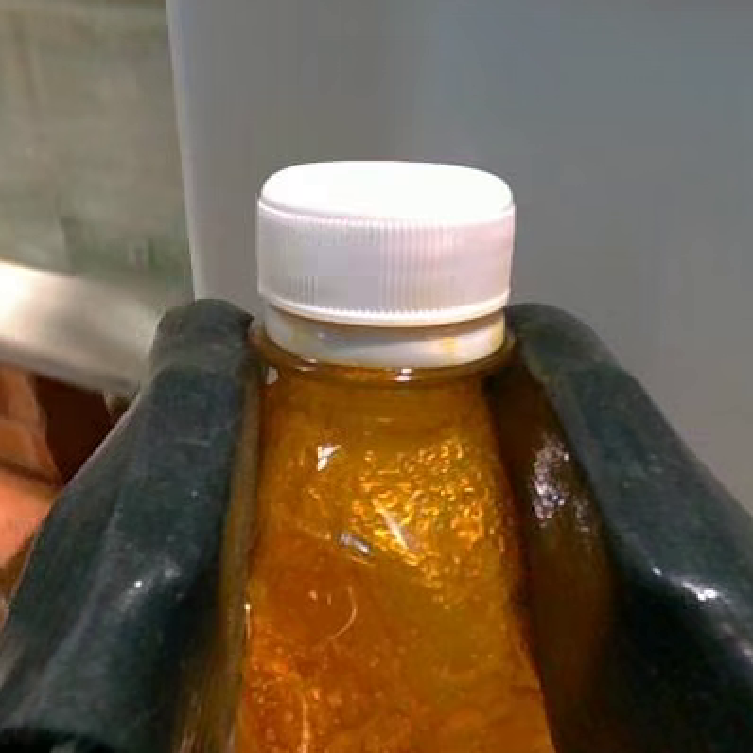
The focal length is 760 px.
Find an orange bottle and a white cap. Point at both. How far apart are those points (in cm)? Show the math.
Orange bottle: at (385, 589), depth ≈ 7.5 cm
White cap: at (385, 241), depth ≈ 7.1 cm
Difference in the image plane ≈ 3.4 cm
Depth difference = 7.5 − 7.1 = 0.4 cm
Distance = √(difference in the image plane² + depth difference²) = √(3.4² + 0.4²) = 3.4 cm
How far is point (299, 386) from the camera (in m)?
0.080
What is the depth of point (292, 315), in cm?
7.8
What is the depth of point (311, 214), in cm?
7.2
